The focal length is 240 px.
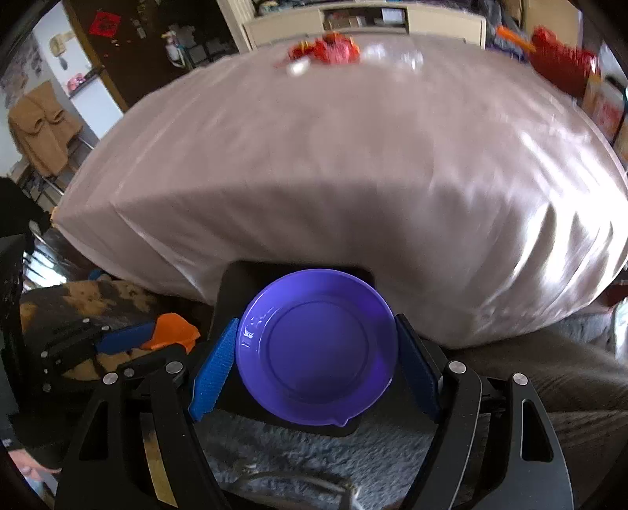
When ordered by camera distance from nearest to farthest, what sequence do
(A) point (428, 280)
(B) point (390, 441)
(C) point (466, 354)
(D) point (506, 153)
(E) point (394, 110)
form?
(D) point (506, 153) < (E) point (394, 110) < (A) point (428, 280) < (C) point (466, 354) < (B) point (390, 441)

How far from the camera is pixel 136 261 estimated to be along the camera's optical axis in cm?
31.7

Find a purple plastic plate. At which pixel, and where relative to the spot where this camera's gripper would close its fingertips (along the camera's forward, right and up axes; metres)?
[314, 345], offset (-0.013, -0.001, -0.008)

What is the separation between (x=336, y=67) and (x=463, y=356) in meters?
0.43

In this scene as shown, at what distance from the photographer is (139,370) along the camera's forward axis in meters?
0.07

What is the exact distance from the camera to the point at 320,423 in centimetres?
8.7

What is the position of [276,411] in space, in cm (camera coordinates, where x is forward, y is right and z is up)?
(9.1, -1.7, -6.8)

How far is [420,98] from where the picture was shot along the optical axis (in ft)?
0.56

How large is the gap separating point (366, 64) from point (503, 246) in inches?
10.67

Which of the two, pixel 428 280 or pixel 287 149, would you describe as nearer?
pixel 287 149

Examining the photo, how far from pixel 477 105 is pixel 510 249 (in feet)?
0.46

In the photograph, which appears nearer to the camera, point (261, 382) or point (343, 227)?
point (261, 382)

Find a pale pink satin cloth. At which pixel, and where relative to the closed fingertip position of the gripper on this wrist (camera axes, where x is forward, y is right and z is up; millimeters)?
[353, 188], offset (12, 23, 79)

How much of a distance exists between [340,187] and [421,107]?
0.12 m

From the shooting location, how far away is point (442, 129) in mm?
144

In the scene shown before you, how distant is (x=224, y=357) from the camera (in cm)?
9.3

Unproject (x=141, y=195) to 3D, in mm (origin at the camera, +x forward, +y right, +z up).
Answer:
(190, -171, 62)

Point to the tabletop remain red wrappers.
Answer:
(329, 49)

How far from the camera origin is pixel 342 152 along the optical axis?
147mm

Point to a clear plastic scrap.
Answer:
[392,54]

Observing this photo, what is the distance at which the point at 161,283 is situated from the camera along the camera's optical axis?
1.232 feet
